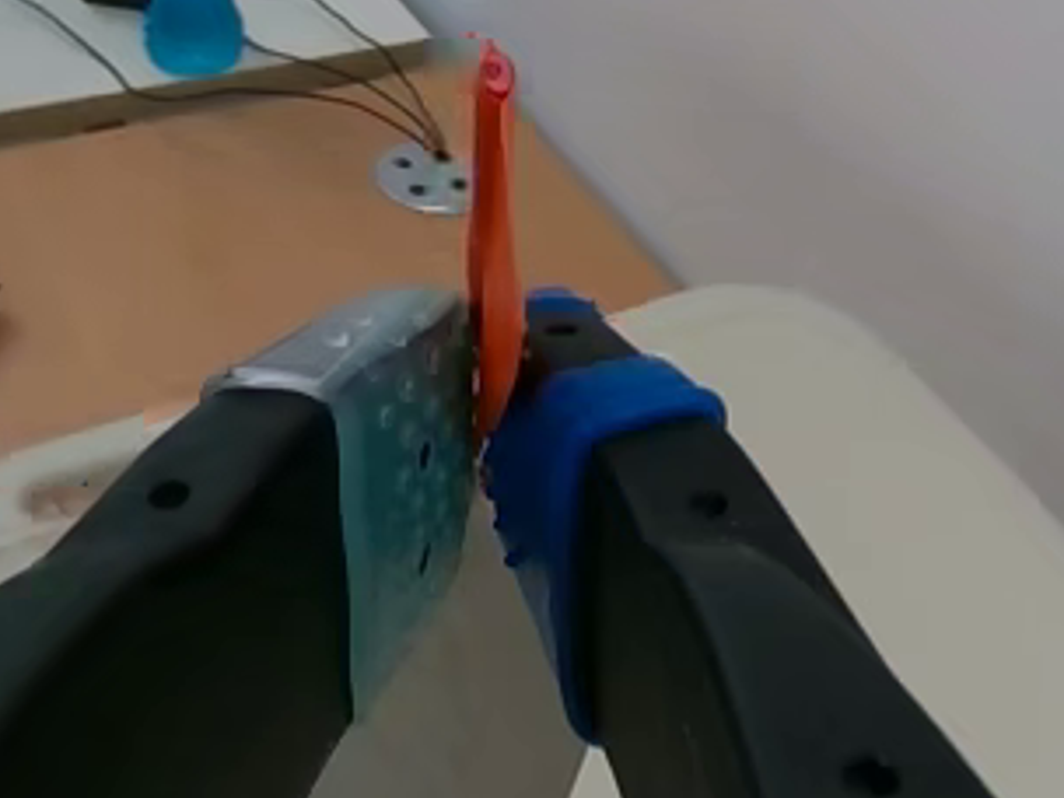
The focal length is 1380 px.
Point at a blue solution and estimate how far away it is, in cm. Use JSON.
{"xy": [190, 22], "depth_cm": 95.3}
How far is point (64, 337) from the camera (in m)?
0.770
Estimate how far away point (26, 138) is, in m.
0.897
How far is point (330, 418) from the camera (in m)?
0.101
